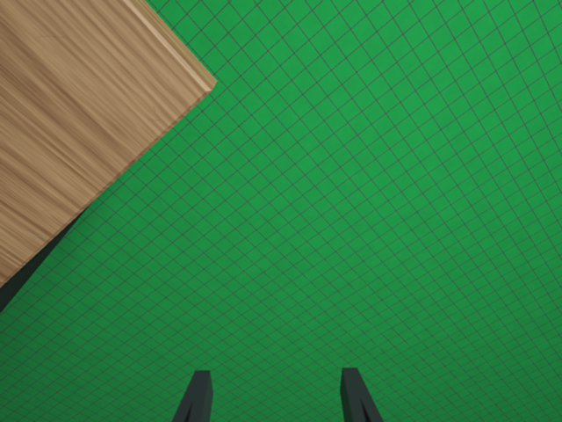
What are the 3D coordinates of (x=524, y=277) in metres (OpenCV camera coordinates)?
(0.851, 0.232, 1.369)

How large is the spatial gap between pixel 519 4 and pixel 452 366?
1298 millimetres

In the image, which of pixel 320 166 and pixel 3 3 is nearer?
pixel 3 3

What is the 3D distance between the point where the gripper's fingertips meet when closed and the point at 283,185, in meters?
1.081

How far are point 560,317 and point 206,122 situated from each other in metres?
1.462

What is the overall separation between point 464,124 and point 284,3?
0.586m

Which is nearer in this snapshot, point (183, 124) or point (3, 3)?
point (3, 3)

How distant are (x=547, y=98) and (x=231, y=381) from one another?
1.459 meters

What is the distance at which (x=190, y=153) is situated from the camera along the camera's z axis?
1.109 m

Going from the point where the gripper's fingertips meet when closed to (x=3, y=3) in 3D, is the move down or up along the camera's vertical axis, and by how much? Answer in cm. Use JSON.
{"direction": "up", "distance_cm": 14.1}

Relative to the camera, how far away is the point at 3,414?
5.410ft

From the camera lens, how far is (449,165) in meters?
1.152

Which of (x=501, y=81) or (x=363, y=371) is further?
(x=363, y=371)

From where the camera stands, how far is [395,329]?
1474 millimetres

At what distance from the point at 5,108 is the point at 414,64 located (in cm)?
98.8

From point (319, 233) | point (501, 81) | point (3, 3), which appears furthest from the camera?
point (319, 233)

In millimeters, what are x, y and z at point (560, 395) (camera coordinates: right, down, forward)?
(1213, 798, 1700)

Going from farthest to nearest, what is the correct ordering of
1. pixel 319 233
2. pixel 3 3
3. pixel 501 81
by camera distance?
pixel 319 233 → pixel 501 81 → pixel 3 3

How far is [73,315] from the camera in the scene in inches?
54.76

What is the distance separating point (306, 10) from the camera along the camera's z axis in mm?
942

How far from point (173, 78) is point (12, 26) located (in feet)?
0.265

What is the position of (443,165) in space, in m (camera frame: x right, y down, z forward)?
(0.476, -0.133, 1.151)

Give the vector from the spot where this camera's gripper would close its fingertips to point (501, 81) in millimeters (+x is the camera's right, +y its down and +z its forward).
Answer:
(585, -382, 945)

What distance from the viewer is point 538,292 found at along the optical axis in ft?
4.609

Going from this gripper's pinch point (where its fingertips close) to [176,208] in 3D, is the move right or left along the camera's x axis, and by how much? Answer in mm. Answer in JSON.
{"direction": "left", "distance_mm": 316}

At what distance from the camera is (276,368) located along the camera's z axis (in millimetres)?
1561

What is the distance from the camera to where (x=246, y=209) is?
1.203 metres
